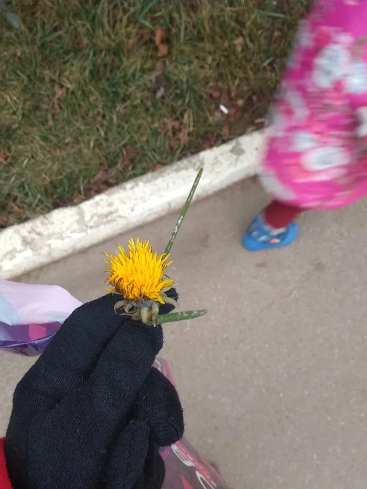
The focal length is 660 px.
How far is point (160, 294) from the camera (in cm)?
101.3
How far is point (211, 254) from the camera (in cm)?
174.0
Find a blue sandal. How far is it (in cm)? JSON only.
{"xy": [268, 235], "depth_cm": 167.2}
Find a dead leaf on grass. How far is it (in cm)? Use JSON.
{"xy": [161, 43], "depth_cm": 180.4}
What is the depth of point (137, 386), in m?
1.03
